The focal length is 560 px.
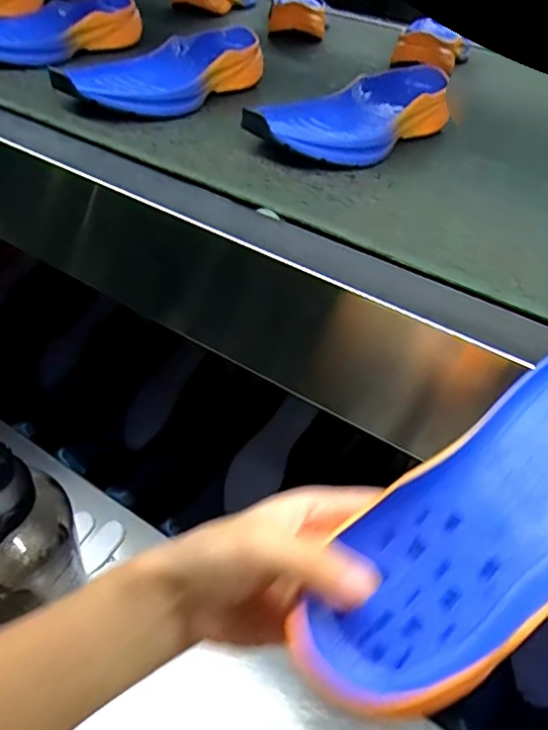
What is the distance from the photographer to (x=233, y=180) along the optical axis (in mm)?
415

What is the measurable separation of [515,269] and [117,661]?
31.8 centimetres

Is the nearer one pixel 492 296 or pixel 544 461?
pixel 544 461

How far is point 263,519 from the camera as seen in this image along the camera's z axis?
26.1 cm

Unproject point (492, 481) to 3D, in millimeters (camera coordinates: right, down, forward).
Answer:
(95, 51, 244)

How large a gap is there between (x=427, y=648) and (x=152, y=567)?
0.408ft

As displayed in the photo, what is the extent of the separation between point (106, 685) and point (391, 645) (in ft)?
0.465

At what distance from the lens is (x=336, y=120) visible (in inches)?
19.57

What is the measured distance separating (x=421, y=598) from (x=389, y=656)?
27 mm

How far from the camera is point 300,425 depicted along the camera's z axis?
30.09 inches

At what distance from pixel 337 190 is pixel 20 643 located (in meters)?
0.348

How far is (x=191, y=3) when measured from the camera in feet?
2.892

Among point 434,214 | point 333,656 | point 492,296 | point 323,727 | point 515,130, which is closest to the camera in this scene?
point 333,656

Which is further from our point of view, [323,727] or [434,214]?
[323,727]

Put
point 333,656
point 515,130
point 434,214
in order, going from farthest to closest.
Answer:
point 515,130 > point 434,214 > point 333,656

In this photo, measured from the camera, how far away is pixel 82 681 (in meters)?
0.267

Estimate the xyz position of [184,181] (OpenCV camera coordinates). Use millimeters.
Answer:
(-64, -132, 404)

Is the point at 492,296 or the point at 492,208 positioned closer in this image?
the point at 492,296

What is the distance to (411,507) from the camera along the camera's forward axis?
0.821ft

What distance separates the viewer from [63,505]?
1.646 ft

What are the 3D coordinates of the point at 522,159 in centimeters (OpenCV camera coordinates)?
(23.5, -19.4, 52.8)

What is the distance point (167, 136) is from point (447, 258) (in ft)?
0.866

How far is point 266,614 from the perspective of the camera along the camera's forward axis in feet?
0.860
